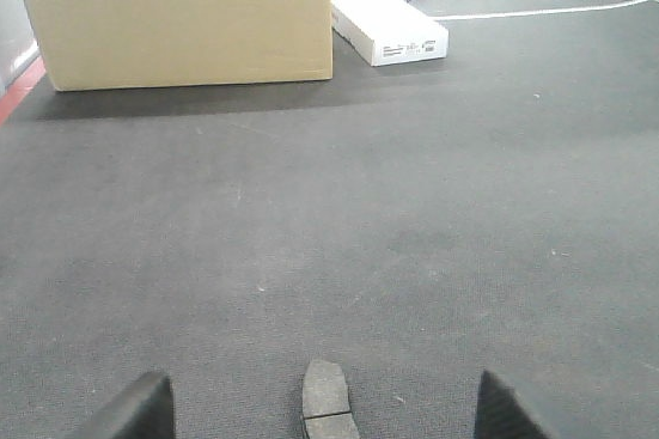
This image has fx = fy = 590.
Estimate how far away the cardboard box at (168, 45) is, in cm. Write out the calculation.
Physical size: about 44.2 cm
Edge pixels: (40, 45), (330, 45)
Size in the image = 330 - 40 = 290 px
Distance = focal length * physical size / size in the image = 590 * 44.2 / 290 = 89.9 cm
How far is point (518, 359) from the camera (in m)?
0.449
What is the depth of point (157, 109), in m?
0.886
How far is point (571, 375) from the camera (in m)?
0.435
